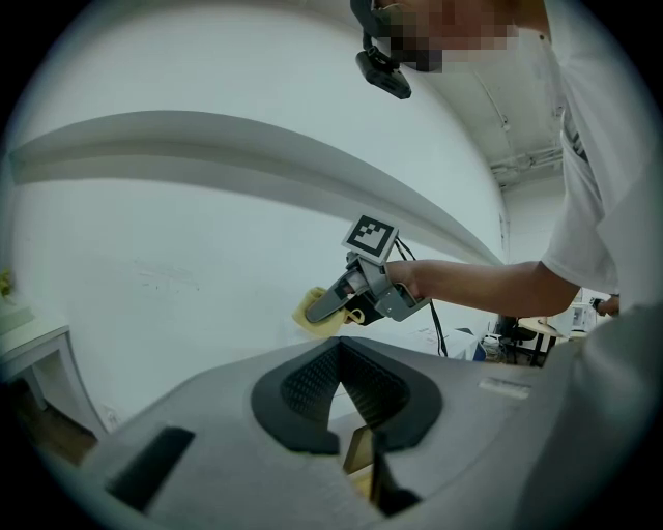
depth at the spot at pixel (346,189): 60.6 cm
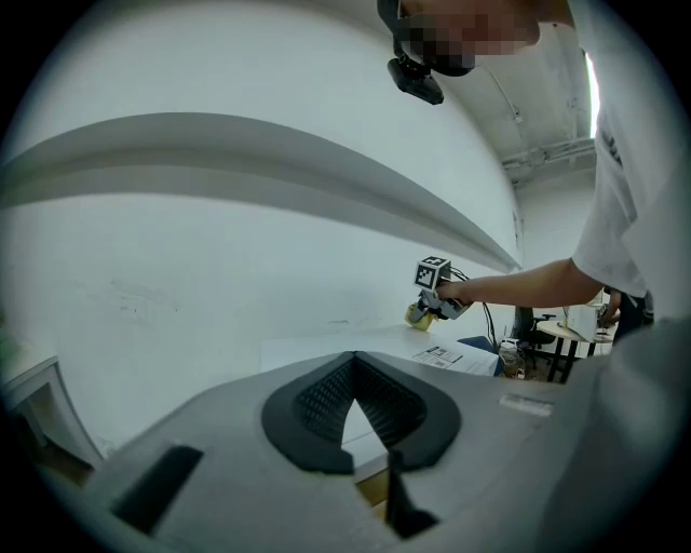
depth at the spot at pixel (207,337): 35.2 cm
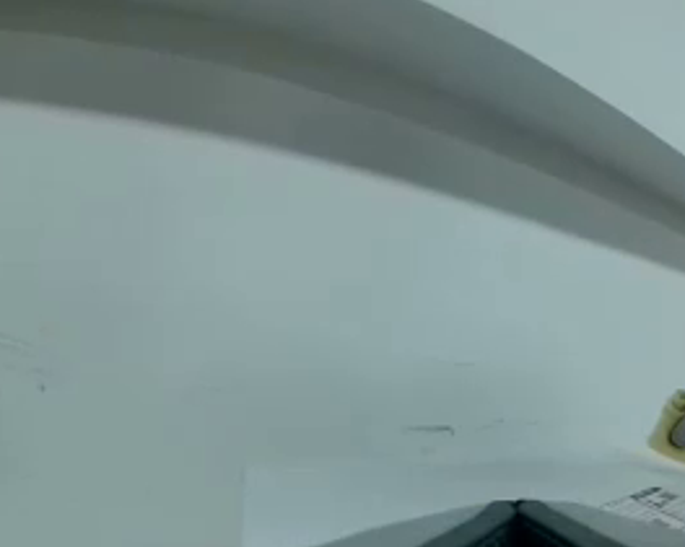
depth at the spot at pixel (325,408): 50.4 cm
